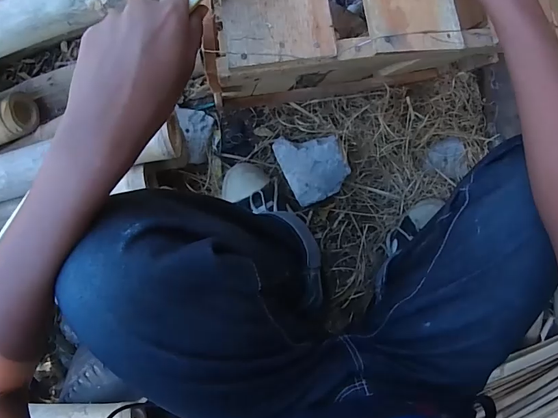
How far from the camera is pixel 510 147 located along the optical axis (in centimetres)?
36.3

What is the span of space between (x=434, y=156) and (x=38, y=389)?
983 mm

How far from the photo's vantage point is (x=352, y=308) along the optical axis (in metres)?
0.763

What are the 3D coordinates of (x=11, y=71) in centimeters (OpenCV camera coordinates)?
(-59.4, -27.7, 75.3)

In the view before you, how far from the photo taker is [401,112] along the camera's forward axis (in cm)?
64.2

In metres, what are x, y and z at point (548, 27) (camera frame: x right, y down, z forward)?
(0.215, -0.132, 0.257)

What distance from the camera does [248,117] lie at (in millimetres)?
730

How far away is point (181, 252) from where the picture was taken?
0.870 feet

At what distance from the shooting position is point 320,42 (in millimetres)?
309

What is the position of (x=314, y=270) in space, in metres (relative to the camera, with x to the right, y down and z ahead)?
(0.048, 0.086, 0.578)

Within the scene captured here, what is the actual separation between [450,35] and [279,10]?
0.501 feet

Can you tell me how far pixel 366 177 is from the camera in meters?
0.706

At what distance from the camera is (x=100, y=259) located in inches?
9.80

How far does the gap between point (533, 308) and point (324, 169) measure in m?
0.385

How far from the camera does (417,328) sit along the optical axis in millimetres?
441
